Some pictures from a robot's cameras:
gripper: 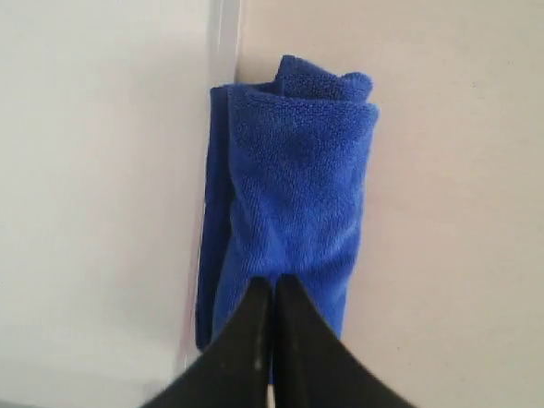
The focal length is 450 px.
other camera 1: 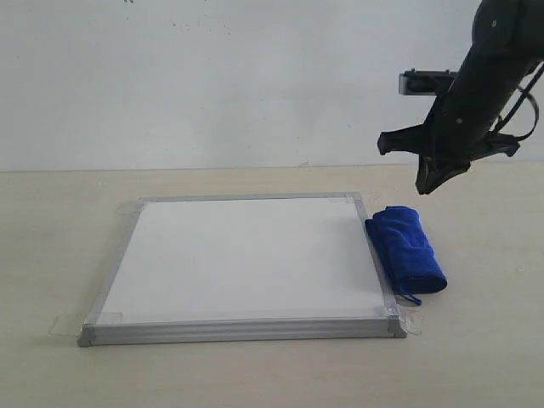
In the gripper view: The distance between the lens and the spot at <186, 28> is 24 cm.
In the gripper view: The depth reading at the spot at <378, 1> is 23 cm.
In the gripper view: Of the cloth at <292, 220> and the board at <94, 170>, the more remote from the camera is the board.
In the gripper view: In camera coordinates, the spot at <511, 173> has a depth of 23 cm.
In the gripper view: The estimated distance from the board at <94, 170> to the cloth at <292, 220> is 12 cm.
